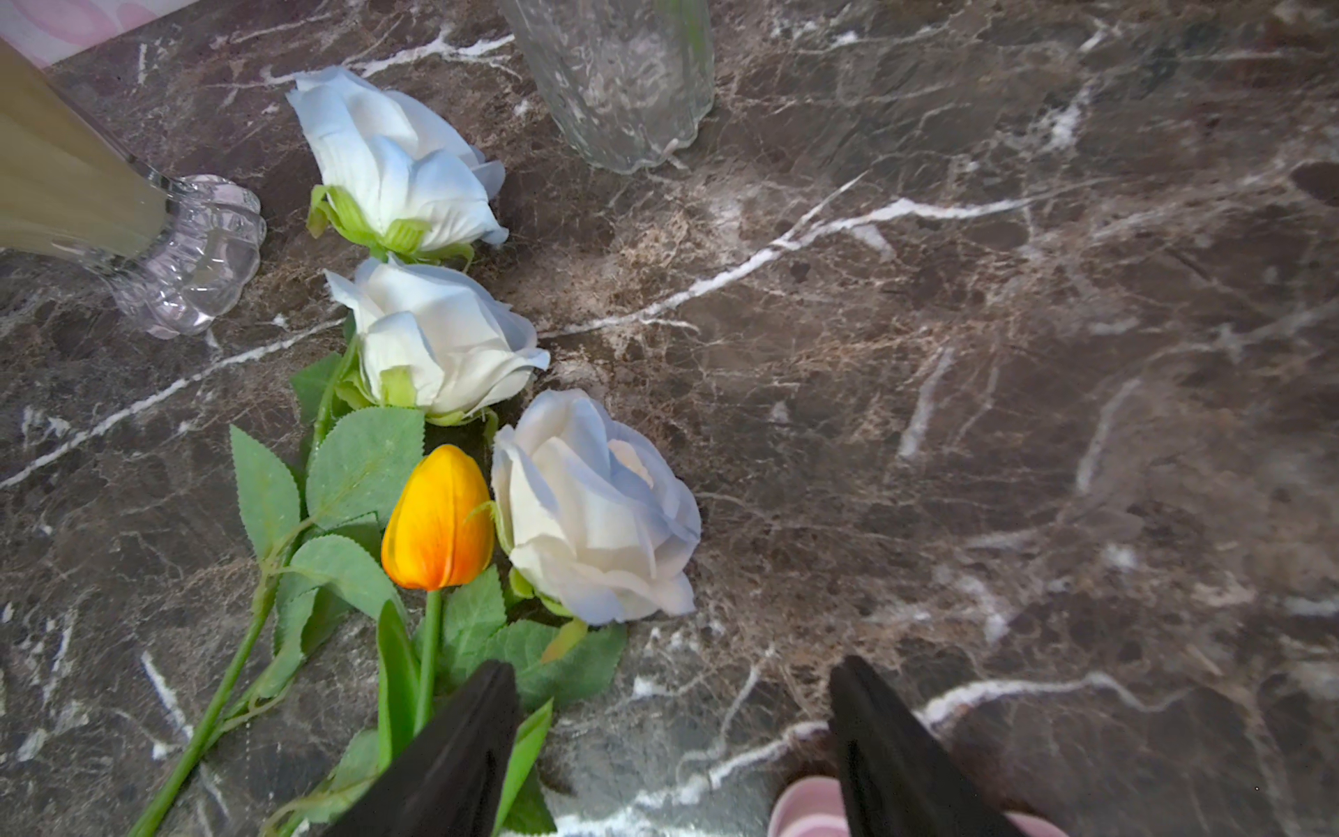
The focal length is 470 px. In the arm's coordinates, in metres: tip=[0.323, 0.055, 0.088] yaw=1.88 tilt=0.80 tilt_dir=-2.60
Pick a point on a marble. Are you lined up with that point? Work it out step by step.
Marble: pixel (955, 315)
Going straight down, the gripper lands at: (715, 641)
Offset right in the image: about 0.092 m
Offset up in the image: about 0.108 m
Image right, in the arm's axes = (cos(yaw), sin(yaw)) = (cos(1.88), sin(1.88)) = (-0.304, 0.953)
Image up, in the arm's axes = (-sin(yaw), cos(yaw)) = (-0.953, -0.304)
Move = offset right * image right + offset up * image up = 0.092 * (-0.304, 0.953) + 0.108 * (-0.953, -0.304) = (-0.131, 0.055) m
Goal = tip + move = (0.323, 0.055) + (-0.131, 0.055) = (0.192, 0.110) m
Length of the move = sqrt((-0.131)^2 + 0.055^2) = 0.142 m
Lined up (within 0.02 m)? 0.142 >= 0.02, so no
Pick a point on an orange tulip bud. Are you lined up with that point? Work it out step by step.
Orange tulip bud: pixel (439, 538)
Going straight down, the gripper lands at: (715, 641)
Offset right in the image: about -0.083 m
Offset up in the image: about 0.030 m
Image right, in the arm's axes = (cos(yaw), sin(yaw)) = (cos(1.88), sin(1.88)) = (-0.304, 0.953)
Image up, in the arm's axes = (-sin(yaw), cos(yaw)) = (-0.953, -0.304)
Move = offset right * image right + offset up * image up = -0.083 * (-0.304, 0.953) + 0.030 * (-0.953, -0.304) = (-0.003, -0.088) m
Goal = tip + move = (0.323, 0.055) + (-0.003, -0.088) = (0.320, -0.033) m
Length of the move = sqrt((-0.003)^2 + (-0.088)^2) = 0.088 m
Lined up (within 0.02 m)? 0.088 >= 0.02, so no
